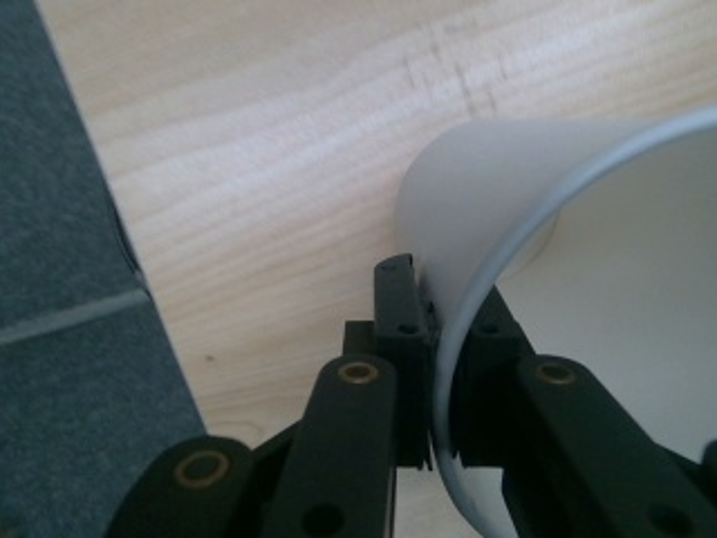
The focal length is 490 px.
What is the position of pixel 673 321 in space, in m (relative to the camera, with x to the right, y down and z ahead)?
(0.095, 0.016, 0.143)

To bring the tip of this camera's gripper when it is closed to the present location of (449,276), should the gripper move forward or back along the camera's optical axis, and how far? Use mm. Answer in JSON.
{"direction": "back", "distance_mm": 25}

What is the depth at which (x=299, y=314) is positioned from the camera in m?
0.20

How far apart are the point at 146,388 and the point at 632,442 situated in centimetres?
100.5

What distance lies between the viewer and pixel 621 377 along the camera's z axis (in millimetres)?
155

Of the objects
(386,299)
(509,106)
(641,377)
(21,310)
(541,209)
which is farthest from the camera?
(21,310)

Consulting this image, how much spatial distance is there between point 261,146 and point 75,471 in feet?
3.42

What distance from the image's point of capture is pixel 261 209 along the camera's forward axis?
7.82 inches

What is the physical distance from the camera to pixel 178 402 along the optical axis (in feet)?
3.09

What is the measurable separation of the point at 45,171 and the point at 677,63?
0.97m

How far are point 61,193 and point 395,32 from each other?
2.868ft

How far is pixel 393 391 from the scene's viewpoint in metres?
0.07

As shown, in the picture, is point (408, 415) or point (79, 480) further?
point (79, 480)

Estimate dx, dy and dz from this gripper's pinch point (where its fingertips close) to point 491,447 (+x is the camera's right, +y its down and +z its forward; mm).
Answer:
(9, 28, -30)

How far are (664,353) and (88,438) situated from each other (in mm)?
1069

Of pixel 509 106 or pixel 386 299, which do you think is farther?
pixel 509 106

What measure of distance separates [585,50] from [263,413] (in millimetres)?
197

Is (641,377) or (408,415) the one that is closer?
(408,415)

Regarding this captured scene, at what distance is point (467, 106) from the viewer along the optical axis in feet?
0.62

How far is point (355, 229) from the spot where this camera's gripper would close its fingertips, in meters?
0.09

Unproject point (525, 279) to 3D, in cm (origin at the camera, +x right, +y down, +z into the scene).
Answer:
(6.6, 0.4, 18.9)

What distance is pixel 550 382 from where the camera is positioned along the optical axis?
0.228 feet

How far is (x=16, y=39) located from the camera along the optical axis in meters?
0.84

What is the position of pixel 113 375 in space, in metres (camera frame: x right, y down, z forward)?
(-0.464, 0.202, 0.935)

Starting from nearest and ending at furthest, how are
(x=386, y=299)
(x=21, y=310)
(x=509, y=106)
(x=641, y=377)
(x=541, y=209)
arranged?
1. (x=541, y=209)
2. (x=386, y=299)
3. (x=641, y=377)
4. (x=509, y=106)
5. (x=21, y=310)

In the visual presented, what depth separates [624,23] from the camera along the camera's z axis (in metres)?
0.18

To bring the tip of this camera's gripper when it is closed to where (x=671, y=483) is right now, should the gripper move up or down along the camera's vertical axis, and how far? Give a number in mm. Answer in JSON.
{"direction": "down", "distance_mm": 21}
